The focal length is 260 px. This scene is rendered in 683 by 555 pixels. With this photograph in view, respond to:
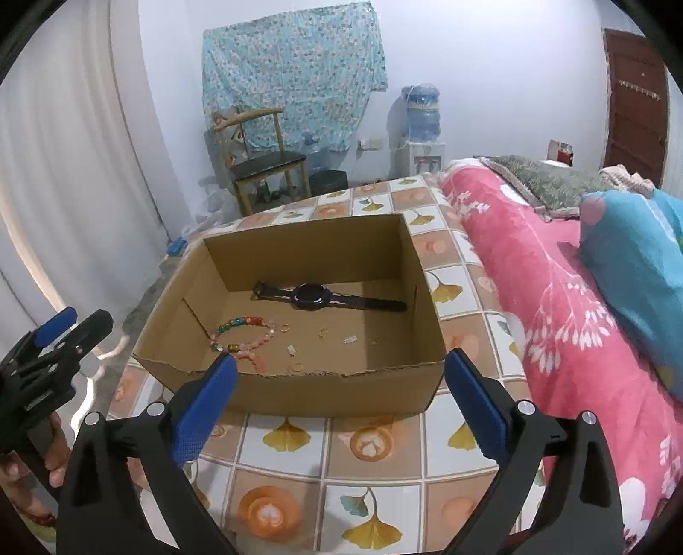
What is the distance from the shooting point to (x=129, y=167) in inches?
44.61

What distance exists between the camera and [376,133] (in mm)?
1652

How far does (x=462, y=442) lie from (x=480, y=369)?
87 mm

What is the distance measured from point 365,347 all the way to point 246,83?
195.8cm

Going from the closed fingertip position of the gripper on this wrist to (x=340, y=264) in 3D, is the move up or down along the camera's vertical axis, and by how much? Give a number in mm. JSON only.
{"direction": "up", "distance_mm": 63}

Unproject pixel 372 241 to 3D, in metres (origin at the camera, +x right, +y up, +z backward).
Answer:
(0.047, 0.056, -0.356)

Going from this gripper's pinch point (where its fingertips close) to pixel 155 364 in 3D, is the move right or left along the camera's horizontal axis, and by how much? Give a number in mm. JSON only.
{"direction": "left", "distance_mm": 178}

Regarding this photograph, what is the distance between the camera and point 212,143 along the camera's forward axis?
1.619m

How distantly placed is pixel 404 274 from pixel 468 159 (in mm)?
530

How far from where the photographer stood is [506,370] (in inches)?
9.56

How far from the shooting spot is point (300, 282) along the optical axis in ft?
1.339

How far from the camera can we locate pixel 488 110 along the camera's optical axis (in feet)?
4.565

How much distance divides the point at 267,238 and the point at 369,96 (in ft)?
5.497

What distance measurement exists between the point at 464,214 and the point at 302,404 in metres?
0.500

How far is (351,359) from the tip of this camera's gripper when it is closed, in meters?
0.184

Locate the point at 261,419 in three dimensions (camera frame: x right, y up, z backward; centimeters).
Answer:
(-8.7, -15.5, -25.9)

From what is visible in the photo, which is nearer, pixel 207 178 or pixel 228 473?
pixel 228 473

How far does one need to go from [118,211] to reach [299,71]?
1.461 metres

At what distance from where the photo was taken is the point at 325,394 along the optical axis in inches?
8.00

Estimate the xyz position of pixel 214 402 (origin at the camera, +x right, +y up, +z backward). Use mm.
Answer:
(-46, -45, -82)

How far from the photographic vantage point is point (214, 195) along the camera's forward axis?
1617 millimetres

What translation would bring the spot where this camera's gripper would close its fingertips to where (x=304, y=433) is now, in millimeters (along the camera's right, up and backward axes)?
(-37, -123, -115)

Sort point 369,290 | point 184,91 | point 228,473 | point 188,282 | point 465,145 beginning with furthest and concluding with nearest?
point 465,145, point 184,91, point 369,290, point 188,282, point 228,473

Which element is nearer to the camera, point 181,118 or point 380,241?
point 380,241

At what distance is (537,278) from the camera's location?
1.031ft

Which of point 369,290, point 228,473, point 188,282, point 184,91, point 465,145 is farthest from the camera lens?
point 465,145

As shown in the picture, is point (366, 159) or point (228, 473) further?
point (366, 159)
